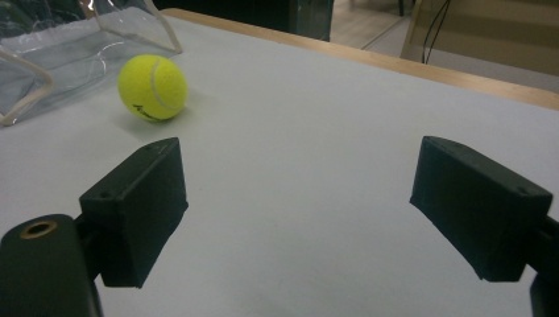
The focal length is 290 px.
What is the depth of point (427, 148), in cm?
9.4
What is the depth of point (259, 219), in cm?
21.2
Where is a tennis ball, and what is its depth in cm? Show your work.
Position in the image: (152, 82)
Endpoints: (152, 56), (152, 120)
Size in pixels = 120 - 56 = 64 px
Physical size ≈ 6.4 cm
Depth = focal length × physical size / size in pixels = 290 × 6.4 / 64 = 29.0 cm
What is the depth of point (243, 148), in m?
0.274
